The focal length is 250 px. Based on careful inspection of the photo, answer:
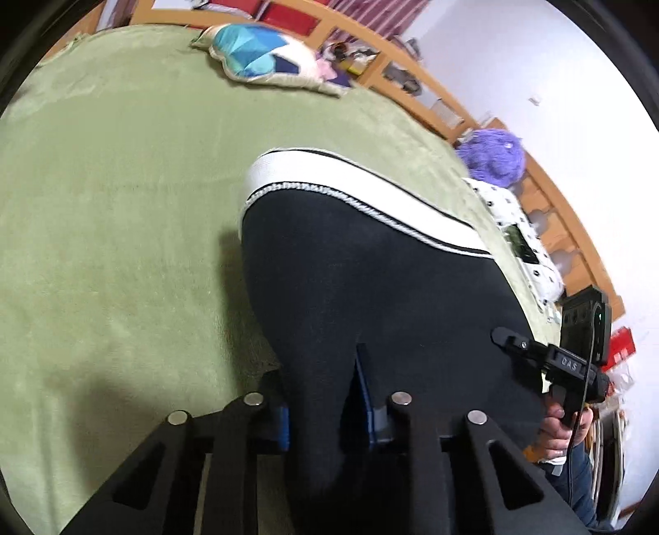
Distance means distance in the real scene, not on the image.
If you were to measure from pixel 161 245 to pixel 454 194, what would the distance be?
2.341ft

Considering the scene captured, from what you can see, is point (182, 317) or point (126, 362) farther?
point (182, 317)

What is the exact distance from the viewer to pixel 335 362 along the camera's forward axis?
0.108 metres

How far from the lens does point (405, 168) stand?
48.3cm

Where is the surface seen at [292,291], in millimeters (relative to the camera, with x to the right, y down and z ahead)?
(-15, 3, 117)

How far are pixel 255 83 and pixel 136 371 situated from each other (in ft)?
1.642

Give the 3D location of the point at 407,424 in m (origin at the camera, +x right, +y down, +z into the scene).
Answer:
(0.025, 0.042, 0.067)

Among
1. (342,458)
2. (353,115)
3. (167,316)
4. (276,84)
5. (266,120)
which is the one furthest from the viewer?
(353,115)

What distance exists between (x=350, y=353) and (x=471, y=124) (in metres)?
1.536

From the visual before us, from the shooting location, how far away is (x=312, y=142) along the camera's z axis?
1.070ft

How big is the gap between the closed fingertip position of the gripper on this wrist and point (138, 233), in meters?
0.146

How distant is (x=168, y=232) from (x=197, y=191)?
0.051 m

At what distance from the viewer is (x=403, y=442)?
63 millimetres

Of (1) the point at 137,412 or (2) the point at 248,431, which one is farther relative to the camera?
(1) the point at 137,412

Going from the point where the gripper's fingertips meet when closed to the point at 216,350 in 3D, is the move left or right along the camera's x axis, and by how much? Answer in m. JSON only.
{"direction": "left", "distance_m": 0.062}

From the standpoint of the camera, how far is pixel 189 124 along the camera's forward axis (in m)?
0.216

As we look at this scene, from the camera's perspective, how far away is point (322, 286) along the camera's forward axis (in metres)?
0.125

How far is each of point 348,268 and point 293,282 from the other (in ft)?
0.120

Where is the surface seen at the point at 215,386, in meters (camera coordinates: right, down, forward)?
(-0.060, 0.055, 0.122)

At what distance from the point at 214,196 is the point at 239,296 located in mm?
94

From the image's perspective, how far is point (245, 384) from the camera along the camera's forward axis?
0.131 m

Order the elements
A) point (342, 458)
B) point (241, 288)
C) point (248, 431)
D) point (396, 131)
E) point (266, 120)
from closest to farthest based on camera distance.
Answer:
point (248, 431)
point (342, 458)
point (241, 288)
point (266, 120)
point (396, 131)

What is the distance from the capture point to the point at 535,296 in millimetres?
683

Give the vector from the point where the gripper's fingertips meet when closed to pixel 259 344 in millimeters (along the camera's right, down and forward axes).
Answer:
(-40, 1, 18)

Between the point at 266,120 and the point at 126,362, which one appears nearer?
the point at 126,362

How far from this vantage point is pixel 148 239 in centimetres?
13.9

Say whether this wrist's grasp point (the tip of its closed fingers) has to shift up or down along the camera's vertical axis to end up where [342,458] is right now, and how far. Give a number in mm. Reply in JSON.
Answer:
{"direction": "down", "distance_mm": 34}
